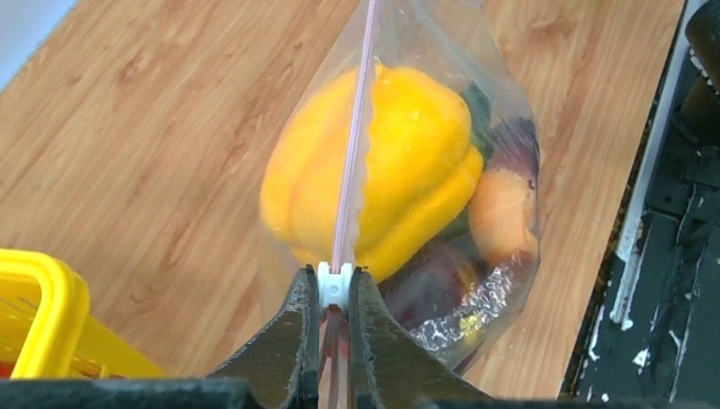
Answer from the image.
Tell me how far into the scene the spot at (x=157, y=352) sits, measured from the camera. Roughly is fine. 0.46 m
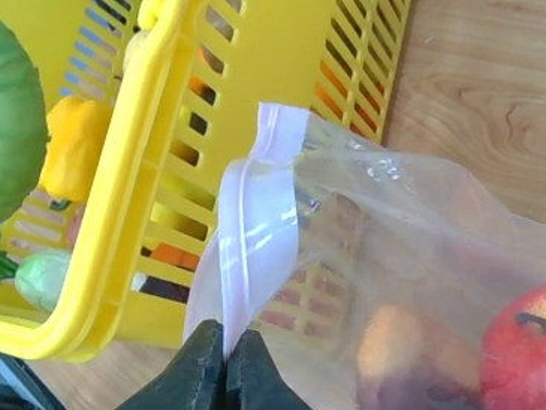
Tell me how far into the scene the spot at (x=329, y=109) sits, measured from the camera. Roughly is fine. 0.39 m
